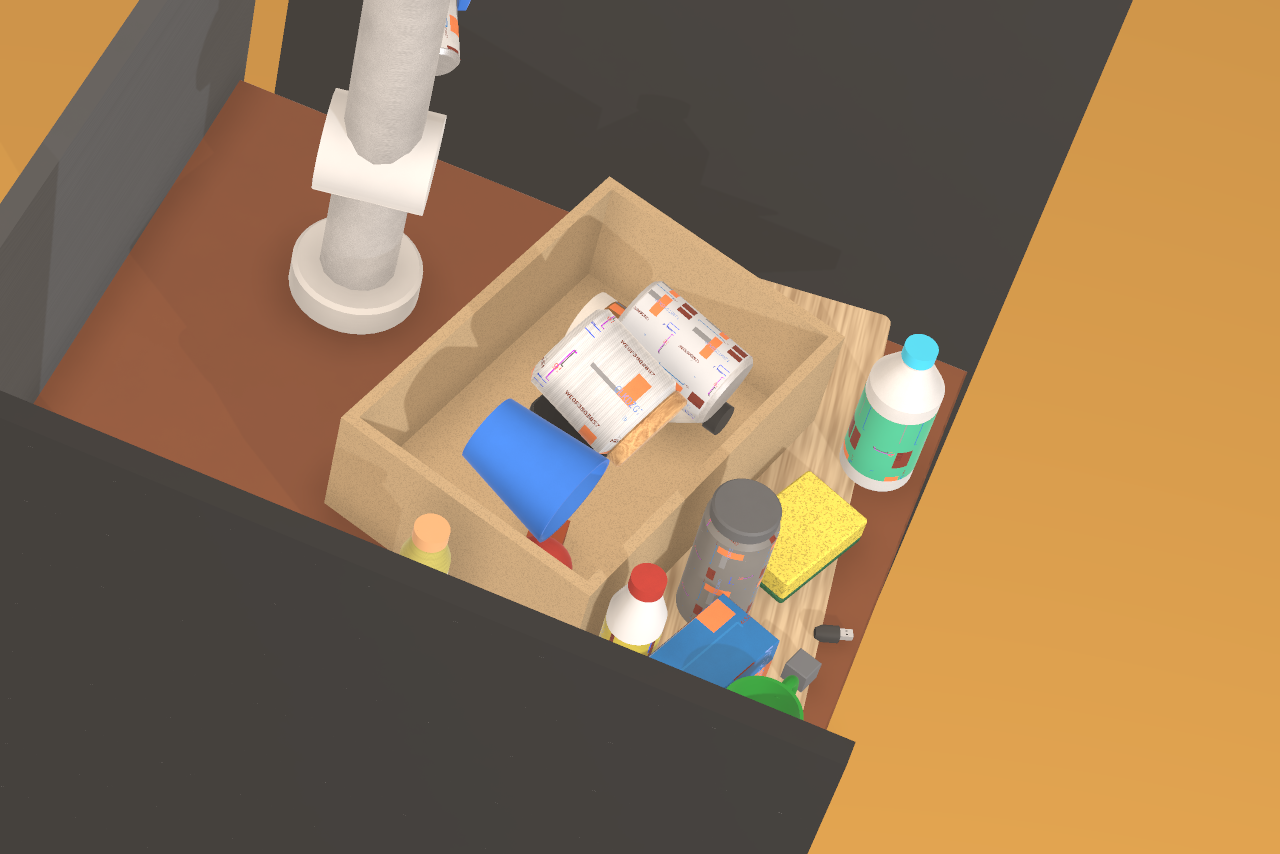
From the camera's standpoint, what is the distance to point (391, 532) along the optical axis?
9.443ft

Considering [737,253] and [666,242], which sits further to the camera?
[737,253]

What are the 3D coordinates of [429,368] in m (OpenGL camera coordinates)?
(-0.179, 0.050, -2.903)

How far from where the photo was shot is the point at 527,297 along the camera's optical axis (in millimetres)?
3015

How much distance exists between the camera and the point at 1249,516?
429.0cm

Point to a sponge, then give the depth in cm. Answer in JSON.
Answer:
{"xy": [809, 535], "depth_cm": 295.3}

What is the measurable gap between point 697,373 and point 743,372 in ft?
0.147

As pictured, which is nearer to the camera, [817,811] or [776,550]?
[817,811]

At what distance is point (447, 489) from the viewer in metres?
2.797

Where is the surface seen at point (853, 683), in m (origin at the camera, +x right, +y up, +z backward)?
(0.251, -0.302, -4.016)

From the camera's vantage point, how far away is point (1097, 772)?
400.4 centimetres

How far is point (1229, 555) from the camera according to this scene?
424.4 cm

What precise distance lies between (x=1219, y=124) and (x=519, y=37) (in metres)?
1.698

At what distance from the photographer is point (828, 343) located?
9.753 feet

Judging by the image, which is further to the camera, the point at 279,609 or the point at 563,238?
the point at 563,238

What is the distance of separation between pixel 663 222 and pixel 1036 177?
0.389 m

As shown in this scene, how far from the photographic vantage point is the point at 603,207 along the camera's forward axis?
3046 mm

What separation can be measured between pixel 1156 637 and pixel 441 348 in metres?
1.511

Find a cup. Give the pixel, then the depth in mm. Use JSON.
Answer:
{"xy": [534, 466], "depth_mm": 2807}
